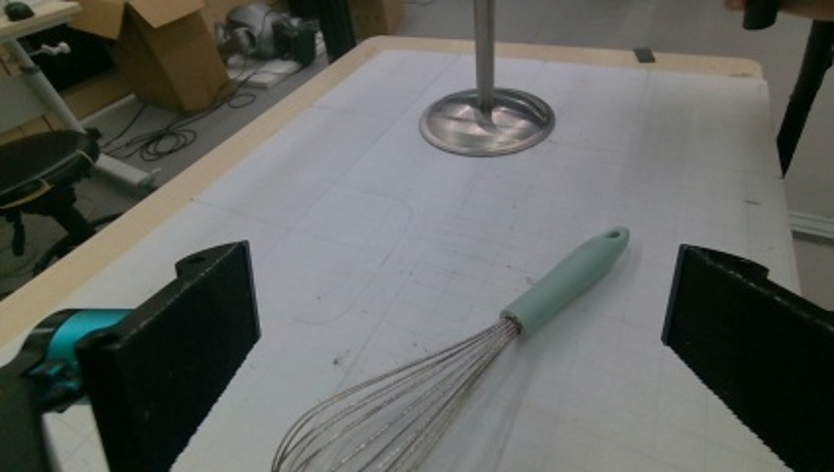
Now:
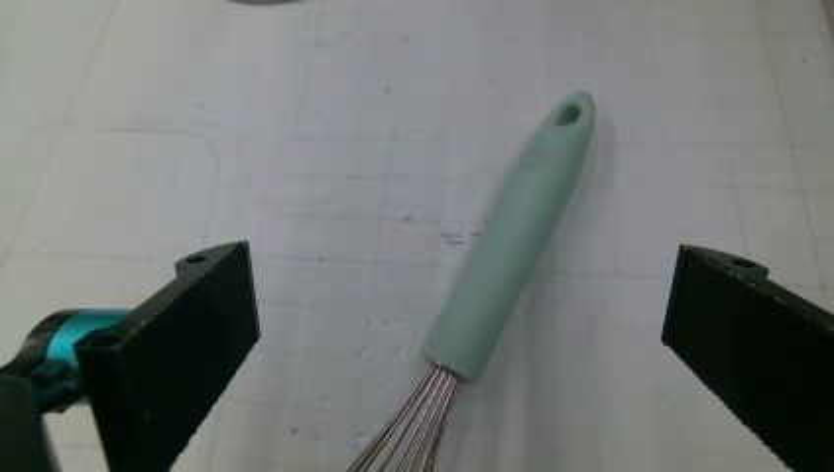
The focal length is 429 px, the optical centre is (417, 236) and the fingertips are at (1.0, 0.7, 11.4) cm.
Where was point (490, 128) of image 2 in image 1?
[567, 236]
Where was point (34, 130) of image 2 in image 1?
[320, 180]
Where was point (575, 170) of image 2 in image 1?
[609, 258]
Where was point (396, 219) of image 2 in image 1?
[501, 265]
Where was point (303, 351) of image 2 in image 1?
[431, 310]
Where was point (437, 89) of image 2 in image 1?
[542, 212]
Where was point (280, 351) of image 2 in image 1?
[417, 307]
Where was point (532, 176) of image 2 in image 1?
[584, 253]
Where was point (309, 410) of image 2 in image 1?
[427, 338]
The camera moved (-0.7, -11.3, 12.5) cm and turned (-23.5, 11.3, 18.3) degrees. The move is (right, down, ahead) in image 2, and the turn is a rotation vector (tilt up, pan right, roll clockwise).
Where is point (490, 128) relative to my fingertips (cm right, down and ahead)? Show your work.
In image 1: (567, 236)
Lens distortion: small
Corrected for the turn = (567, 236) rotated by (23.5, -11.3, -18.3) degrees = (451, 18)
Disparity in y = 18 - 128 = -110 px
Pixels from centre = 18 - 236 = -218 px
Depth = (focal length * move down - pixels from centre * move ahead) / disparity = (429 * (-11.3) - (-218) * 12.5) / (-110) = (-4847.7 - (-2725)) / (-110) = -2122.7 / (-110) = 19.3 cm
Right of the camera = (x - centre x) * depth / focal length = (490 - 417) * 19.3 / 429 = 3.3 cm
Down from the camera = (y - centre y) * depth / focal length = (128 - 236) * 19.3 / 429 = -4.9 cm
Offset = (right, down, depth) - fingertips = (3.3, -4.9, 19.3) - (1.0, 0.7, 11.4) = (2.3, -5.6, 7.9) cm
Would closing now pinch that exact spot? no
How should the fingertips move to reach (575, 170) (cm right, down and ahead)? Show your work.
In image 1: (609, 258)
Lens distortion: small
Corrected for the turn = (609, 258) rotated by (23.5, -11.3, -18.3) degrees = (496, 30)
Disparity in y = 30 - 170 = -140 px
Pixels from centre = 30 - 236 = -206 px
Depth = (focal length * move down - pixels from centre * move ahead) / disparity = (429 * (-11.3) - (-206) * 12.5) / (-140) = (-4847.7 - (-2575)) / (-140) = -2272.7 / (-140) = 16.2 cm
Right of the camera = (x - centre x) * depth / focal length = (575 - 417) * 16.2 / 429 = 6.0 cm
Down from the camera = (y - centre y) * depth / focal length = (170 - 236) * 16.2 / 429 = -2.5 cm
Offset = (right, down, depth) - fingertips = (6.0, -2.5, 16.2) - (1.0, 0.7, 11.4) = (5.0, -3.2, 4.8) cm
Would closing now pinch that exact spot? no
